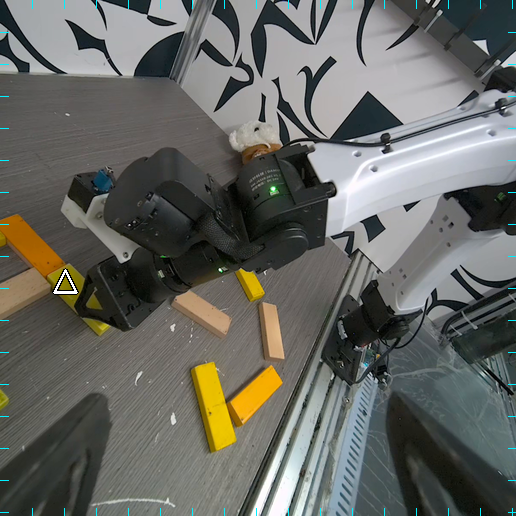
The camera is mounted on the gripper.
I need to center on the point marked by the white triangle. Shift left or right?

Left.

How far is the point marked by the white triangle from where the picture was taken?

Roughly 33.9 centimeters.

